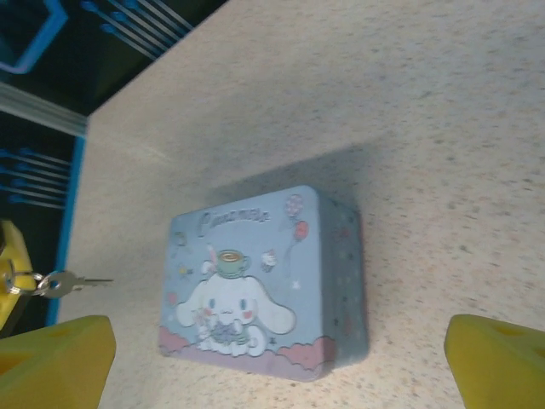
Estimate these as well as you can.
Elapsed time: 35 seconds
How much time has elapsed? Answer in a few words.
35 seconds
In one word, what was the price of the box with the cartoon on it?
Unknown
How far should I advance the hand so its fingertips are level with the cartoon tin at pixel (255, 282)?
About 0.13 metres
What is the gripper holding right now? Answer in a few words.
Nothing, it's empty.
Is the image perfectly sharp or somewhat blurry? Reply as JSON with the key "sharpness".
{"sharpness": "somewhat blurry"}
